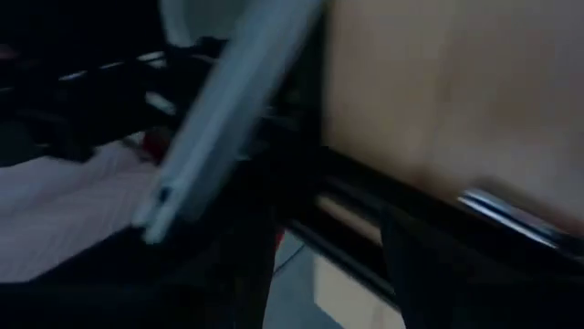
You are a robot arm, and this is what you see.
Input: please estimate depth for the surface at [249, 281]
I need it in centimetres.
Output: about 7.0 centimetres
Input: what is distance of the surface at [102, 172] to the camera
I need it in centimetres.
Output: about 140.0 centimetres
Input: depth from camera for the surface at [464, 183]
I need it in centimetres.
Output: about 12.6 centimetres
Input: How far away from the viewer does the surface at [543, 100] sit, in centimetres?
Output: about 9.3 centimetres
Input: I wonder if the surface at [530, 68] is further away from the camera than the surface at [357, 143].
Output: no
Input: What's the depth to the surface at [43, 211], in centimetres?
Output: about 119.3 centimetres
Input: The surface at [43, 211] is how far from the surface at [530, 68], in centimetres?
Output: about 156.7 centimetres
